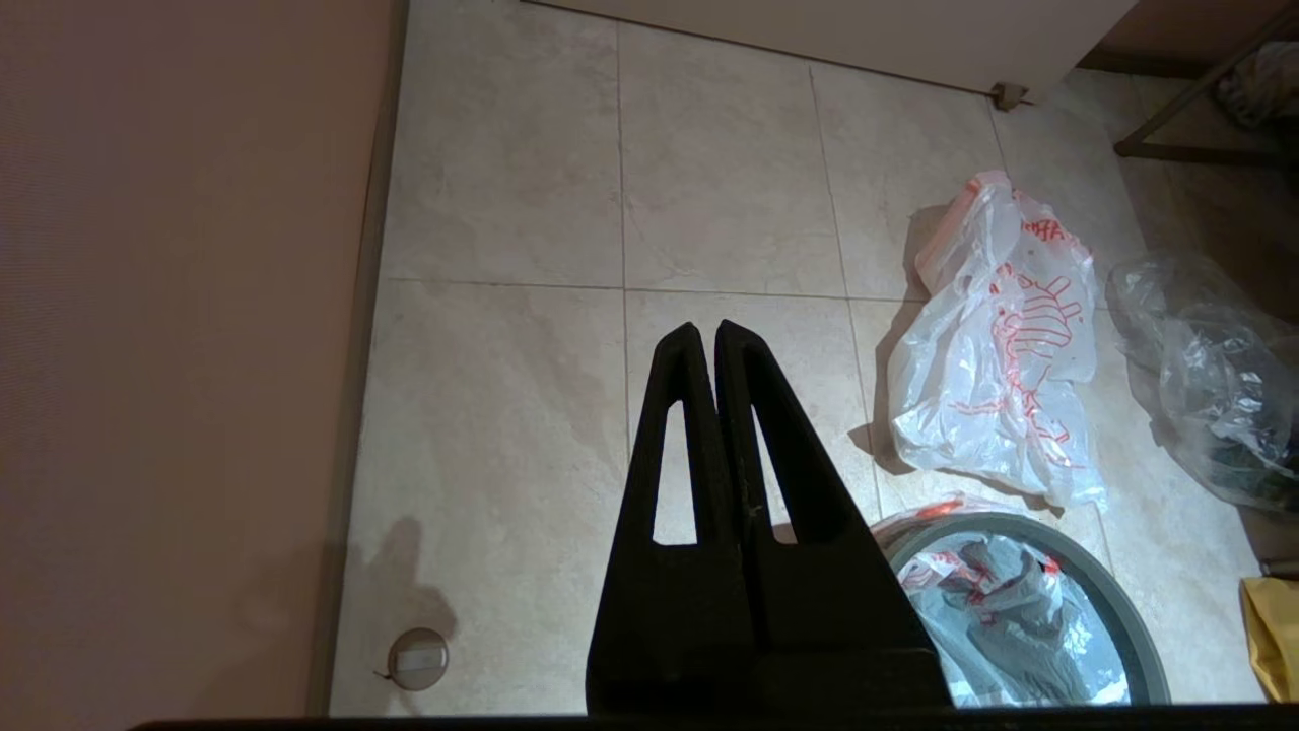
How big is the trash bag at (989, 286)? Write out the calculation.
Real span ≈ 38.6 cm
Opposite edges: (984, 173), (998, 480)
Span in the image = √((998 - 984)² + (480 - 173)²) = 307 px
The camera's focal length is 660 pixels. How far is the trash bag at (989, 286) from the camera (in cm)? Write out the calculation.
Depth = focal length × real span / span in the image = 660 × 38.6 / 307 = 83.0 cm
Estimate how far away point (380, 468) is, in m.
0.747
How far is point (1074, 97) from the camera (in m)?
1.157
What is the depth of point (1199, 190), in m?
1.109
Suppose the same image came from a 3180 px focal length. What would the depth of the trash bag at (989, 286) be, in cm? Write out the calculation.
Depth = focal length × real span / span in the image = 3180 × 38.6 / 307 = 399.8 cm
